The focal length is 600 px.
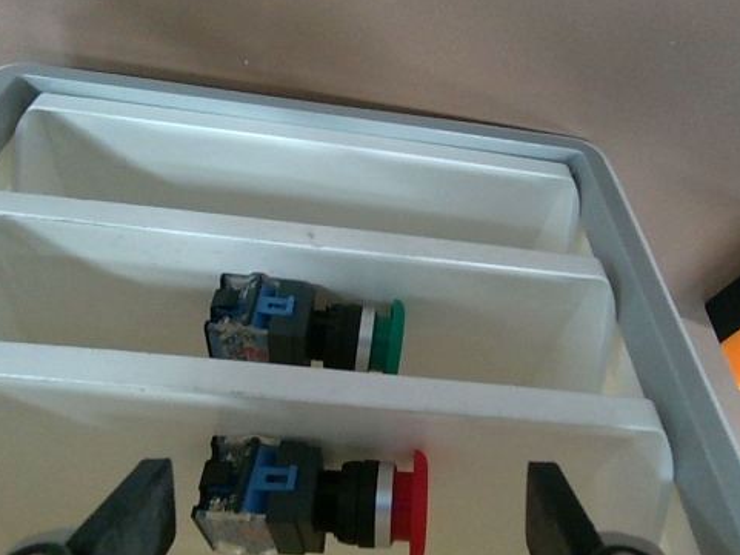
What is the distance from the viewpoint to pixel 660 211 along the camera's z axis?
12.67 inches

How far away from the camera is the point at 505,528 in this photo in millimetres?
227

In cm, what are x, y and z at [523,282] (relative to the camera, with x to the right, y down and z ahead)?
(6.2, 0.2, 23.9)

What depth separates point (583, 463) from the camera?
0.660 feet

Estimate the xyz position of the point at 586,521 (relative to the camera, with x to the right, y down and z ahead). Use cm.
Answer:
(4.3, 4.9, 11.8)

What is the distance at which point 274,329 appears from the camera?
235 mm

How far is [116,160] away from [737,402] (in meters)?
0.45

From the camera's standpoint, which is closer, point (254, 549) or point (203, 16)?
point (254, 549)

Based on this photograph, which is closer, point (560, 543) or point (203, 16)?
point (560, 543)

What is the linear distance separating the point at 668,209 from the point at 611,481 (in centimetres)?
18.1

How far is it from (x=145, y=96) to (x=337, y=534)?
0.20 metres

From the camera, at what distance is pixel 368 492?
0.20 meters

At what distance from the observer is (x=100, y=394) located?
18.4 cm

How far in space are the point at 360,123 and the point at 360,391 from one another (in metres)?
0.14

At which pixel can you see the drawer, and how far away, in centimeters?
(48, 417), 19.3 centimeters

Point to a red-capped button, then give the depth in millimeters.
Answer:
(316,497), 202 millimeters

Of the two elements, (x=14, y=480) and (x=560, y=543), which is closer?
(x=560, y=543)

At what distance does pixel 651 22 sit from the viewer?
249 mm

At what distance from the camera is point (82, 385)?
0.18 metres
